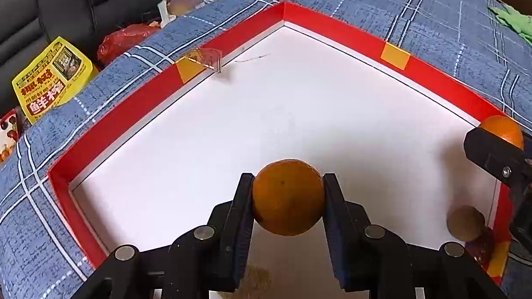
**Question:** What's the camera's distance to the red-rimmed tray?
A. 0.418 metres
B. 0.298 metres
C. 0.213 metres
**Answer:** C

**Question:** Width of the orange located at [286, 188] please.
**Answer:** 0.029 metres.

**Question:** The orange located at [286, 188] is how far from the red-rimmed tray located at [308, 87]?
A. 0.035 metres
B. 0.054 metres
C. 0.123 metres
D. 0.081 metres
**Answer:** C

